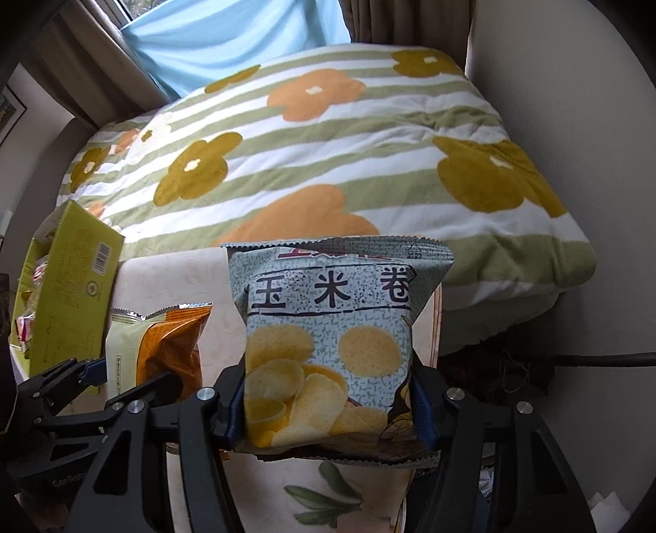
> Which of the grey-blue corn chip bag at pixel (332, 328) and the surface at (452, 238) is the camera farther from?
The surface at (452, 238)
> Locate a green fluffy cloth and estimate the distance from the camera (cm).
Not in the image
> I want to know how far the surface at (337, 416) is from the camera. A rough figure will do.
Around 7 cm
